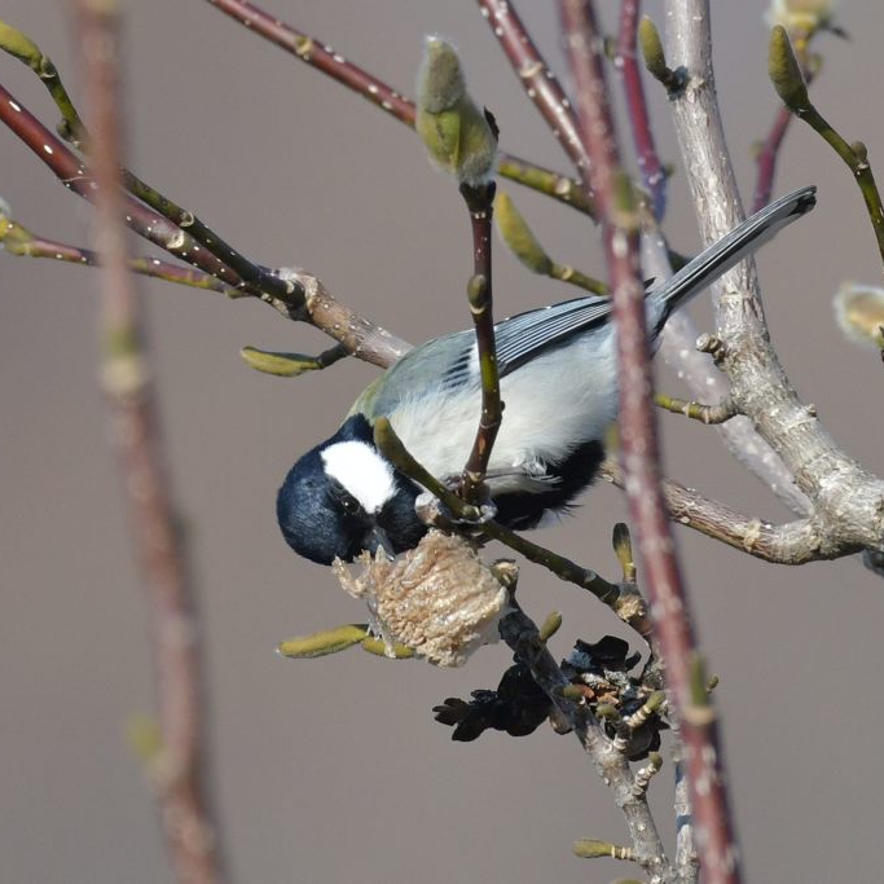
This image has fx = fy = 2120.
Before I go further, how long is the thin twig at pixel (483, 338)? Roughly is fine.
0.06 m.

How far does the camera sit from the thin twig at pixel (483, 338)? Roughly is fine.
0.42 m.

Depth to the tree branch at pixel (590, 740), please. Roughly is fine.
0.46 m.

